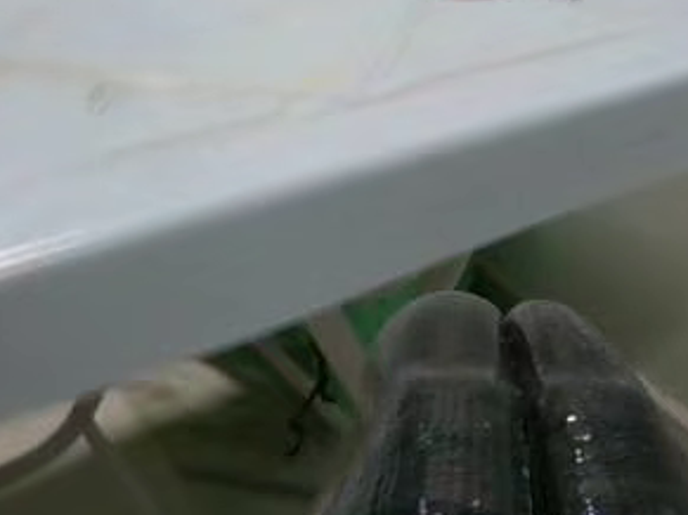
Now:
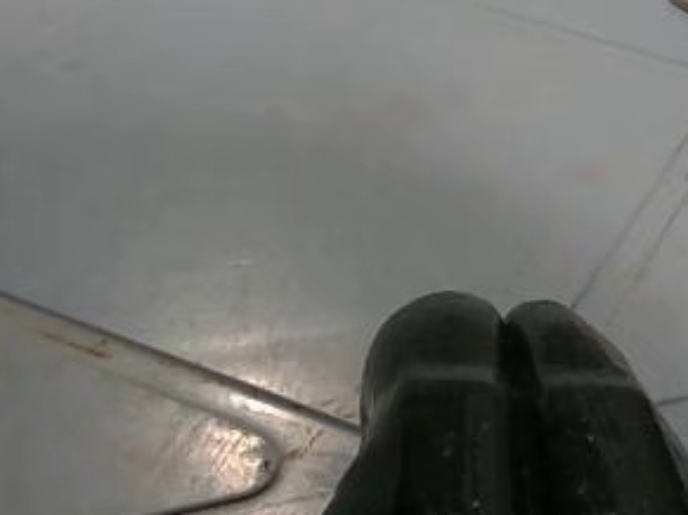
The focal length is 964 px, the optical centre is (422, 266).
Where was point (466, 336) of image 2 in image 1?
on the gripper
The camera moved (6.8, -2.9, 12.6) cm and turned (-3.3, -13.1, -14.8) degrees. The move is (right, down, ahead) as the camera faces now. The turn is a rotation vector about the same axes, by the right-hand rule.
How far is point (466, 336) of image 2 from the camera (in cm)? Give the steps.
Match in image 1: it moves with the camera, so can't triangulate
Depth ≈ 9.4 cm
